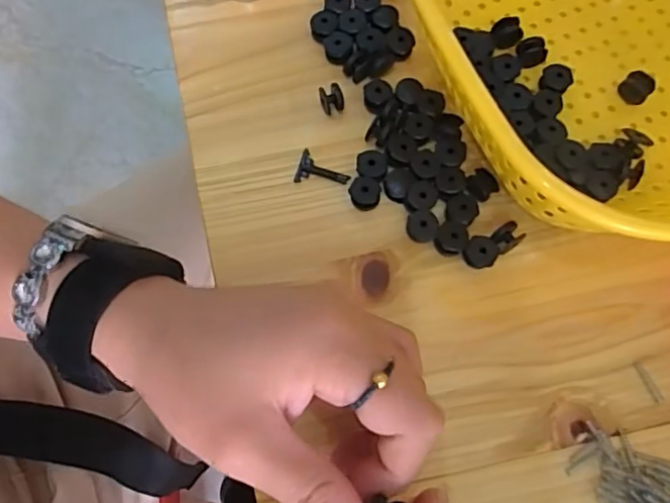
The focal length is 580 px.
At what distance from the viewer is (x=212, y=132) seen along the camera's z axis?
0.926 feet

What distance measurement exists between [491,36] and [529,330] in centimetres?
14.1

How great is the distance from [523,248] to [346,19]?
140mm

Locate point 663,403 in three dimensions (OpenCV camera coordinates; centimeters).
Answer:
(13.4, 6.2, 24.7)

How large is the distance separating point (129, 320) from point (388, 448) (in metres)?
0.099

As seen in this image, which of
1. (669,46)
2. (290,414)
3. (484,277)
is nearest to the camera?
(290,414)

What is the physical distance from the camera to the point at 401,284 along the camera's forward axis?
257 millimetres

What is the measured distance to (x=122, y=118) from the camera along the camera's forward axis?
1.169m

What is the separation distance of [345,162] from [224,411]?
0.138 m

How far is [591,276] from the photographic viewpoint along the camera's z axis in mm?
262

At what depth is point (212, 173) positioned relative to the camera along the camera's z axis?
0.902 feet

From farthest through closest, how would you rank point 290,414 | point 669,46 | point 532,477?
point 669,46
point 532,477
point 290,414

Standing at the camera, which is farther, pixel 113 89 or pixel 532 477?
pixel 113 89

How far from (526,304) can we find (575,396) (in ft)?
0.137

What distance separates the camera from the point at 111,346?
0.670 feet

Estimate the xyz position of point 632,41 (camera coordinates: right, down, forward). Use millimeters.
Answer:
(146, -103, 296)

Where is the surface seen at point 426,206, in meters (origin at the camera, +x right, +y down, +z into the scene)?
(0.040, -0.020, 0.260)

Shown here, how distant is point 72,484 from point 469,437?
0.229 m

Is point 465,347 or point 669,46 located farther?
point 669,46

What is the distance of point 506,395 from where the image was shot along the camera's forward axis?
246 millimetres

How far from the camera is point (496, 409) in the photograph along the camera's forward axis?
24.4cm

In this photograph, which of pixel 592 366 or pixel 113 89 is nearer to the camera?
pixel 592 366

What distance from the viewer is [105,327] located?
20.5cm
